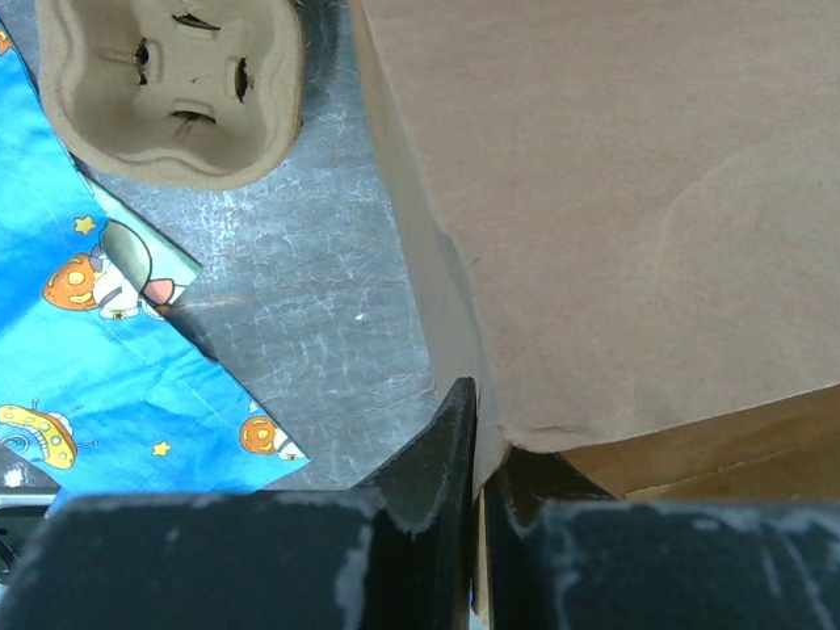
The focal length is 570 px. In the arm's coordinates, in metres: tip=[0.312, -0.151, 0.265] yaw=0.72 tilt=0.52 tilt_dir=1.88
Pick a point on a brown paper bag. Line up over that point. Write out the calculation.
Brown paper bag: pixel (706, 196)
Spot straight below the gripper: (396, 194)
Offset right in the image ~ 0.060 m
Offset up in the image ~ 0.047 m
Image right, in the arm's axes = (cos(yaw), sin(yaw)) = (cos(0.72), sin(0.72)) = (0.752, 0.659)
Image up, in the arm's axes = (-sin(yaw), cos(yaw)) = (-0.659, 0.752)
Move = offset right * image right + offset up * image up = 0.060 * (0.752, 0.659) + 0.047 * (-0.659, 0.752) = (0.014, 0.075) m
Goal = tip + move = (0.312, -0.151) + (0.014, 0.075) = (0.326, -0.076) m
Distance to move = sqrt(0.014**2 + 0.075**2) = 0.076 m
Lined up to begin with (within 0.02 m)? 0.076 >= 0.02, so no
